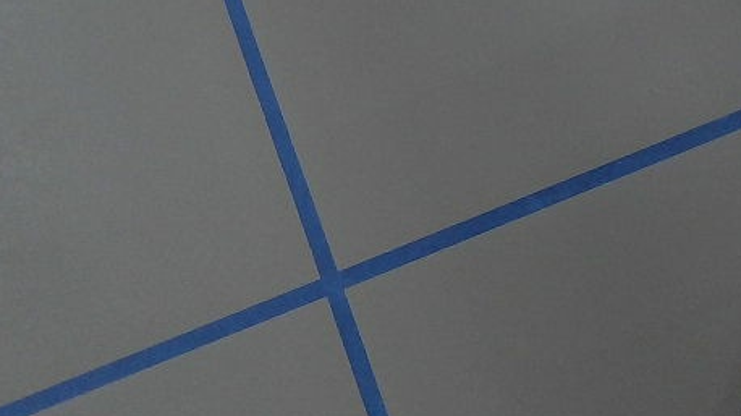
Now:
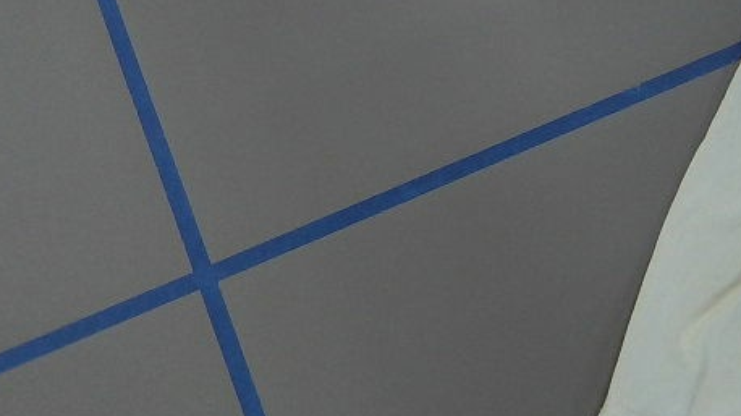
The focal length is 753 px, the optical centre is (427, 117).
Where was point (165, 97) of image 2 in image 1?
[292, 105]
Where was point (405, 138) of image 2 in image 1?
[530, 148]
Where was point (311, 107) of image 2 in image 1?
[435, 115]
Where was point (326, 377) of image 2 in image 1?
[451, 390]
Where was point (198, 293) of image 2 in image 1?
[325, 300]
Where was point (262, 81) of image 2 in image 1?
[387, 89]
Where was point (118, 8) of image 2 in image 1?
[247, 16]
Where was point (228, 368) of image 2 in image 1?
[355, 376]
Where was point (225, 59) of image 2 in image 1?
[350, 66]
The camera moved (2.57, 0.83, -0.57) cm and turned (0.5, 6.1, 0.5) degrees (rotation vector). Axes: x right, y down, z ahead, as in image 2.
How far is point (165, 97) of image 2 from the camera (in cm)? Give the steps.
Same point in image 1: (292, 105)
Lens distortion: small
With the camera's turn undone = (292, 105) rotated by (-0.5, -6.1, -0.5) degrees = (207, 113)
Disparity in x = 207 - 165 = 42 px
Pixels from centre = 207 - 427 = -220 px
Depth = (focal length · move right - pixels from centre · move ahead) / disparity = (753 · 2.57 - (-220) · (-0.57)) / 42 = (1935.21 - 125.4) / 42 = 1809.81 / 42 = 43.1 cm
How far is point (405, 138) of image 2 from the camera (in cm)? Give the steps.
Same point in image 1: (530, 148)
Lens distortion: small
With the camera's turn undone = (530, 148) rotated by (-0.5, -6.1, -0.5) degrees = (450, 154)
Disparity in x = 450 - 405 = 45 px
Pixels from centre = 450 - 427 = 23 px
Depth = (focal length · move right - pixels from centre · move ahead) / disparity = (753 · 2.57 - 23 · (-0.57)) / 45 = (1935.21 - (-13.11)) / 45 = 1948.32 / 45 = 43.3 cm
